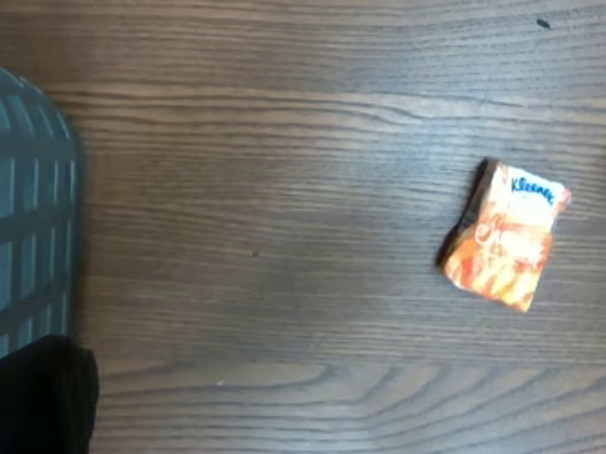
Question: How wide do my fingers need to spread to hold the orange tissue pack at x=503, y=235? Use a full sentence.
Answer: Edge to edge, the orange tissue pack at x=503, y=235 spans 5.0 centimeters.

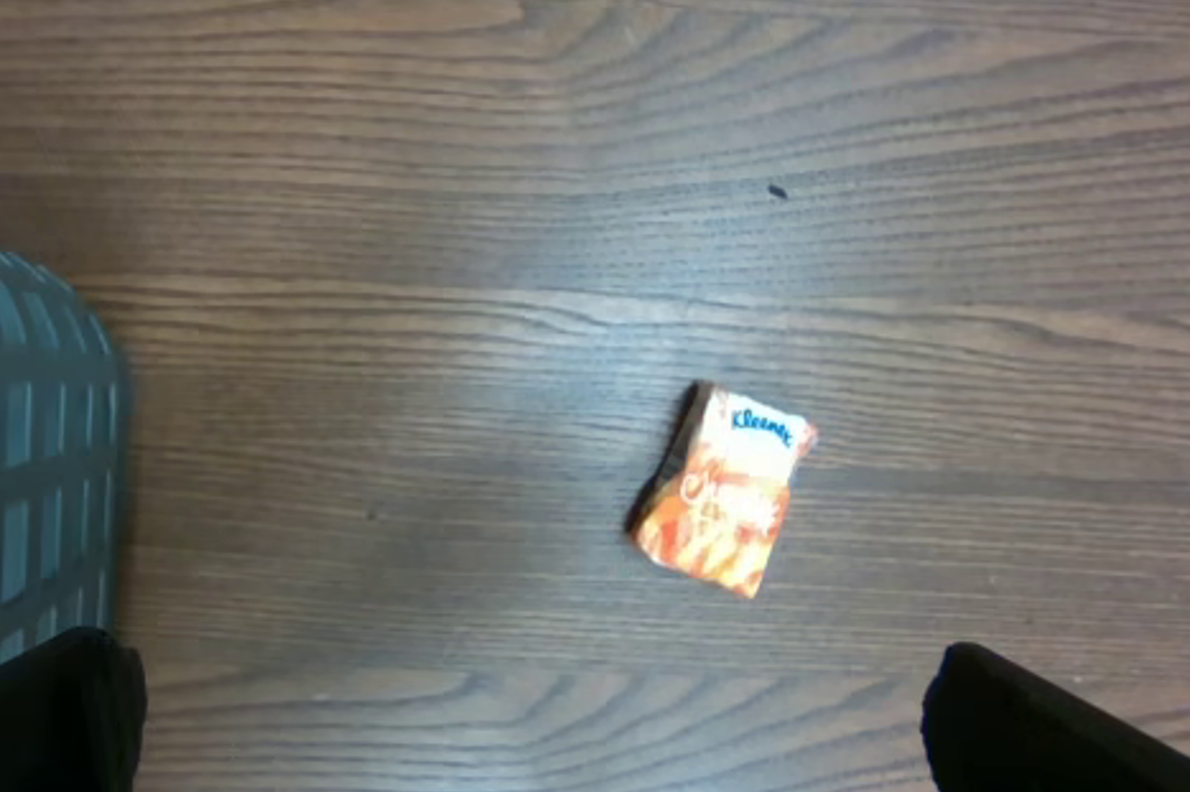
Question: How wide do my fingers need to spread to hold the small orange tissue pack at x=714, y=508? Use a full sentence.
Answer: Edge to edge, the small orange tissue pack at x=714, y=508 spans 4.9 centimeters.

